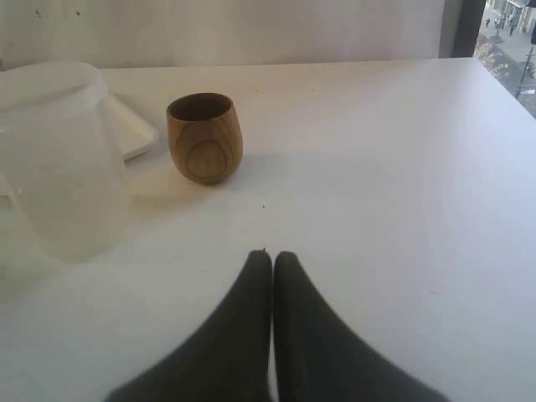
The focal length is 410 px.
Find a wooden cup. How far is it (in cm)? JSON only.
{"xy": [203, 127], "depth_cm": 41.3}
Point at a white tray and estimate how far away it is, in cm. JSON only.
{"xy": [135, 134], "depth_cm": 57.7}
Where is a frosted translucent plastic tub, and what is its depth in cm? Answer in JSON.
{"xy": [62, 167], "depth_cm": 32.1}
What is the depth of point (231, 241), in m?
0.39
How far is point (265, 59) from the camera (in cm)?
77.9
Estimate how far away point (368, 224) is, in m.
0.40
